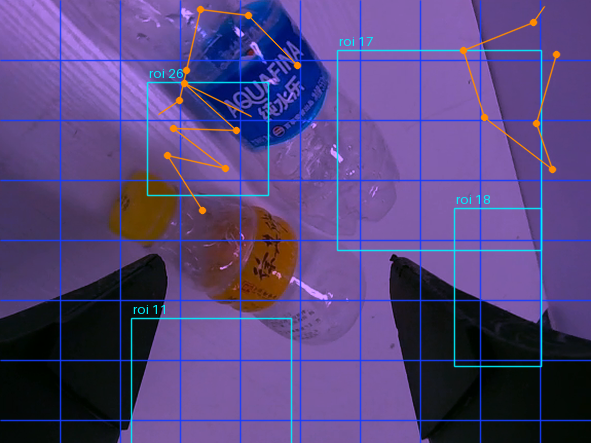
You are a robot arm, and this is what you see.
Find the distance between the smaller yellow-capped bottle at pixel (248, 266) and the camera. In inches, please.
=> 7.7 in.
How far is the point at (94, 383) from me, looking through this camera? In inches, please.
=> 3.8 in.
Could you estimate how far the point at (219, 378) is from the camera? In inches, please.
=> 11.1 in.
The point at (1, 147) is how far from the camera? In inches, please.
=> 6.6 in.
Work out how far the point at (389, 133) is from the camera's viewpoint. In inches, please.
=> 11.5 in.
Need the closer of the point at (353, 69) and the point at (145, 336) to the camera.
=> The point at (145, 336).
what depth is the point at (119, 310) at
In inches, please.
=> 4.3 in.
